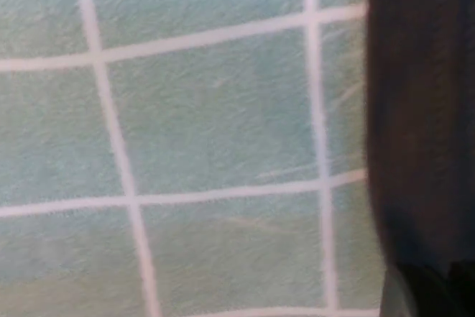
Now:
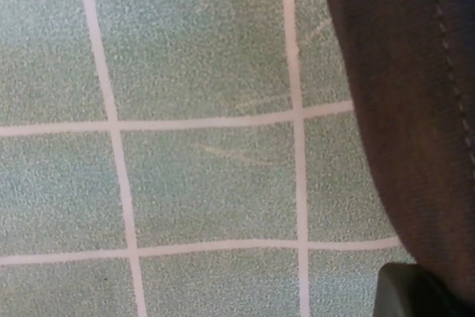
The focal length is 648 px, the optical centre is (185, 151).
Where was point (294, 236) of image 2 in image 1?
[322, 304]
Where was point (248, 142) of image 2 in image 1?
[272, 212]
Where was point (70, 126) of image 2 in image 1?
[87, 203]
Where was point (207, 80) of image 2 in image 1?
[226, 153]
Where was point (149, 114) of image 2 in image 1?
[168, 188]
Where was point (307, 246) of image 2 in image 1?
[337, 314]
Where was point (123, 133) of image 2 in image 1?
[142, 207]
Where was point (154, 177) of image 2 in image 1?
[176, 249]
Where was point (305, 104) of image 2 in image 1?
[332, 172]
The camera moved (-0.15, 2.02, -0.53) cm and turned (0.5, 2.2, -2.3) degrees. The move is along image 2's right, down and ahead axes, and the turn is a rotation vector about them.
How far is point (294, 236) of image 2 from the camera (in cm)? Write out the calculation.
Match in image 1: (322, 304)
Lens distortion: small
Without the rotation = (322, 304) rotated by (-0.5, -2.2, 2.3) degrees = (290, 314)
Disparity in y = 314 - 236 = 78 px
Pixels from centre = 314 - 151 = 163 px
Depth = (focal length * move down - pixels from centre * move ahead) / disparity = (648 * 2.02 - 163 * (-0.53)) / 78 = (1308.96 - (-86.39)) / 78 = 1395.35 / 78 = 17.9 cm
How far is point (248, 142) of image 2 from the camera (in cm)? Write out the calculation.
Match in image 1: (272, 212)
Lens distortion: small
Without the rotation = (272, 212) rotated by (-0.5, -2.2, 2.3) degrees = (244, 220)
Disparity in y = 220 - 142 = 78 px
Pixels from centre = 220 - 151 = 69 px
Depth = (focal length * move down - pixels from centre * move ahead) / disparity = (648 * 2.02 - 69 * (-0.53)) / 78 = (1308.96 - (-36.57)) / 78 = 1345.53 / 78 = 17.3 cm
